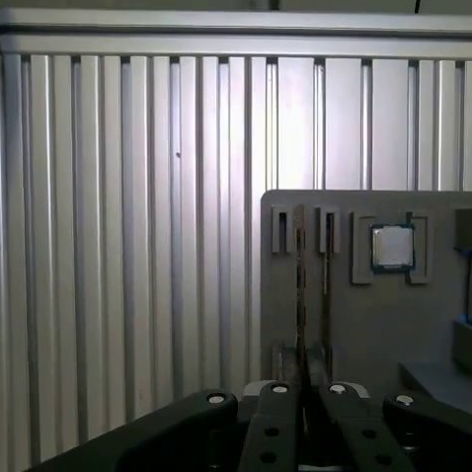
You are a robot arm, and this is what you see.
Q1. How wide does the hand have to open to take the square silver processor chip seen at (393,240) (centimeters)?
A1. 3.2 centimeters

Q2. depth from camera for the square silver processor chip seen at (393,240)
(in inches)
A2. 12.0 inches

